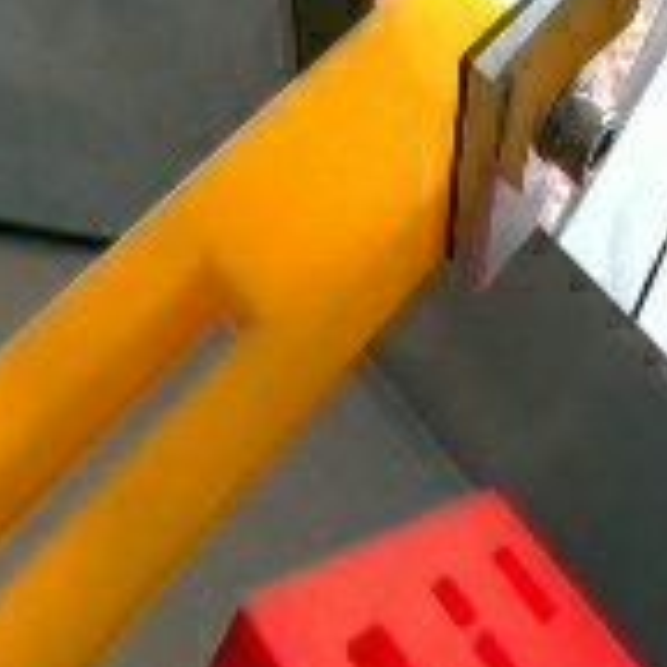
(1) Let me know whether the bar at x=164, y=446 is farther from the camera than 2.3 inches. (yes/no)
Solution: Yes
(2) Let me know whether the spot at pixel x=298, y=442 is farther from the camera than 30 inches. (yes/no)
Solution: No
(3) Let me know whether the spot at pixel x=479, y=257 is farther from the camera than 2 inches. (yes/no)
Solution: Yes
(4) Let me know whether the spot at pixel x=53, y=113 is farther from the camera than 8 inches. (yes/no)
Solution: Yes
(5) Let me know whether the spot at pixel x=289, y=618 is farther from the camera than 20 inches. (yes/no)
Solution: No
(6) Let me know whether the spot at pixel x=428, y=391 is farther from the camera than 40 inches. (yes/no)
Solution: No
